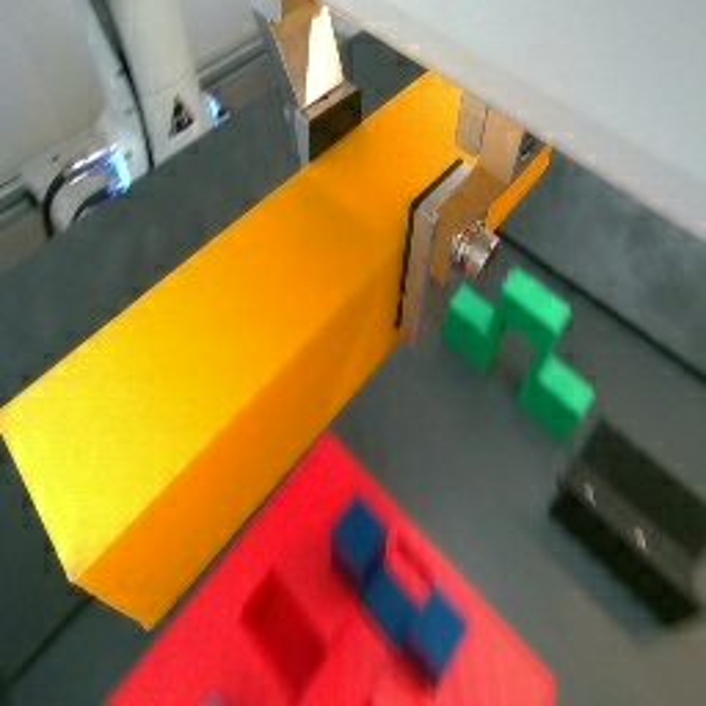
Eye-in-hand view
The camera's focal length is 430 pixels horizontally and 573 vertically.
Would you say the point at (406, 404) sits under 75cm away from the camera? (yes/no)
yes
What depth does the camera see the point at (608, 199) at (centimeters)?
Estimated at 60.5cm.
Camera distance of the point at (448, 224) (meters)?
Depth: 0.119m.
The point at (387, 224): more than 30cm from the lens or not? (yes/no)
no
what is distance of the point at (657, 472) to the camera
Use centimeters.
The depth is 40.3cm.
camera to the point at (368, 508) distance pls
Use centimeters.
Its depth is about 30.7cm.
